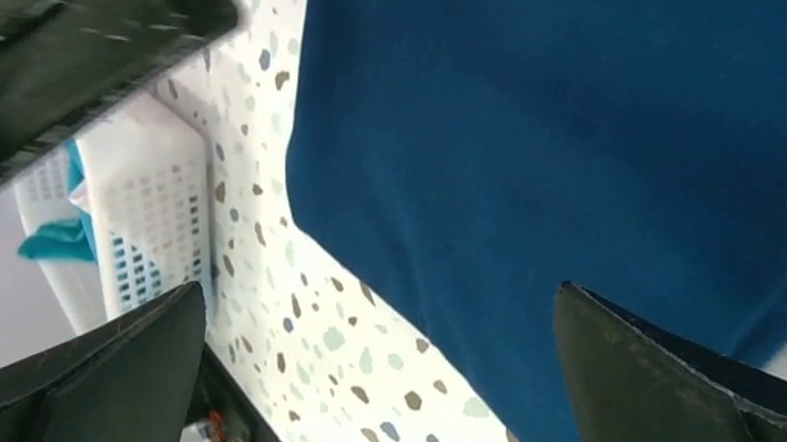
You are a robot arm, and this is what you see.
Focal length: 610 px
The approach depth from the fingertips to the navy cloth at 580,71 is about 8.2 centimeters.
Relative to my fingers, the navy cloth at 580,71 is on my right.
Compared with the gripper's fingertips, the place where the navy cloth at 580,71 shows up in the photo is higher.
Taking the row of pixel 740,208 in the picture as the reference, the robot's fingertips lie below it.
